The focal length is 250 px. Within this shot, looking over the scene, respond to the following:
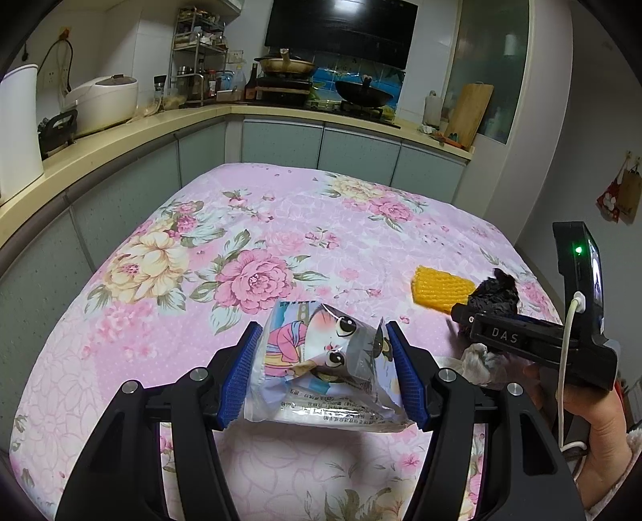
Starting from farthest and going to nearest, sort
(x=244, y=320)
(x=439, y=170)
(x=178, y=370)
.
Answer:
1. (x=439, y=170)
2. (x=244, y=320)
3. (x=178, y=370)

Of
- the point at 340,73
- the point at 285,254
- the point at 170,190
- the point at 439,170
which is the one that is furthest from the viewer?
the point at 340,73

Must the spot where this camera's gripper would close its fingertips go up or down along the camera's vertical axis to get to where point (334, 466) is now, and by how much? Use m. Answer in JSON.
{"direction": "down", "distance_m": 0.088}

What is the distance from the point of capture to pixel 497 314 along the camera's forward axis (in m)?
0.17

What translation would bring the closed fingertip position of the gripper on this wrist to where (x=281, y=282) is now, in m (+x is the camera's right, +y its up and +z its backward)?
(-0.037, 0.020, -0.104)

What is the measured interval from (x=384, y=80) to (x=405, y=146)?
2.171ft

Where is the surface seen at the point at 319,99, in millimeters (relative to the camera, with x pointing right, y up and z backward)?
(-6, 1053, -1310)

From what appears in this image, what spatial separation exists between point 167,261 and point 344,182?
0.34m

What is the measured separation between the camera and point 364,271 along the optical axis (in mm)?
268

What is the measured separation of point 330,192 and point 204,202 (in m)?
0.20

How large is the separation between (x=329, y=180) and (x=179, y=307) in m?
0.34

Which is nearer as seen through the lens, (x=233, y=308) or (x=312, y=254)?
(x=233, y=308)

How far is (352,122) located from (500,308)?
1.02m

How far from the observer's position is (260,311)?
20.6cm

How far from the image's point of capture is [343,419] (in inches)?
3.19

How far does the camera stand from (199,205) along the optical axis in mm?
311

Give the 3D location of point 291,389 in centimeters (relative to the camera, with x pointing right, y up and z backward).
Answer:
(-1.1, -4.7, -8.6)

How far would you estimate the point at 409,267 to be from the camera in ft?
0.94

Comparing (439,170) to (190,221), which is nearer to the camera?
(190,221)

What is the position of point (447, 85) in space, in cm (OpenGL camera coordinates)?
(84.7, 121.2, -116.1)

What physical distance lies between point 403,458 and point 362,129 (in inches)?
44.45

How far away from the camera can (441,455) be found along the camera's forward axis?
0.131ft

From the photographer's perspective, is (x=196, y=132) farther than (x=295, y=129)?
No

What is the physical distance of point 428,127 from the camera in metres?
1.31

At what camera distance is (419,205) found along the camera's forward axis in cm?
44.2

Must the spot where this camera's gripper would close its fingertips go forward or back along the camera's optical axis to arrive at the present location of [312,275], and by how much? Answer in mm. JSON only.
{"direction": "forward", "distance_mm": 119}

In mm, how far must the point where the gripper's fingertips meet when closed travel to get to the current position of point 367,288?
128
